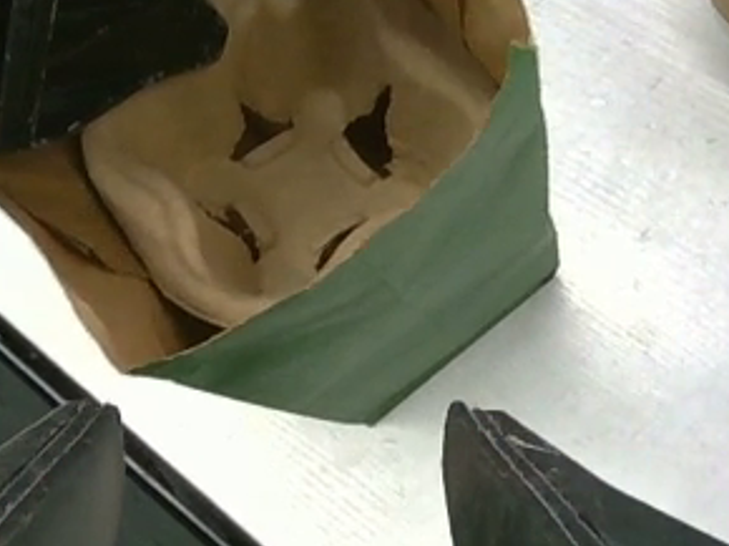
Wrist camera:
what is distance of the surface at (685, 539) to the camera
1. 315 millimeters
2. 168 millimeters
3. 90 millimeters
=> 3. 90 millimeters
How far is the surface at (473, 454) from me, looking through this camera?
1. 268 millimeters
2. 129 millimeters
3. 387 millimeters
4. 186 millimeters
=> 2. 129 millimeters
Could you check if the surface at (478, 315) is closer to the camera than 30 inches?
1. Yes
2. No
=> 1. Yes
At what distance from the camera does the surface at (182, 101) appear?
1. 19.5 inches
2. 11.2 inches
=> 2. 11.2 inches
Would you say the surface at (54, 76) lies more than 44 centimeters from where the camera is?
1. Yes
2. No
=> 2. No
